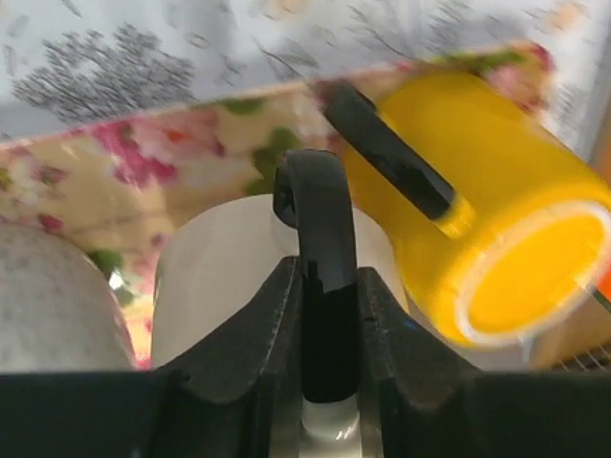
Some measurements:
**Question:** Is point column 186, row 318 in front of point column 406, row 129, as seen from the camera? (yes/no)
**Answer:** Yes.

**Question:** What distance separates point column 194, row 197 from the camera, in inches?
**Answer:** 9.1 inches.

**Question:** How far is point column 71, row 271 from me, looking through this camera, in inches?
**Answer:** 7.8 inches.

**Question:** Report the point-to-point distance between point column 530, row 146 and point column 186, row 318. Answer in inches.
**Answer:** 5.1 inches.

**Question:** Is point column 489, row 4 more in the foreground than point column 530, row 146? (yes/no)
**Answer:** No.

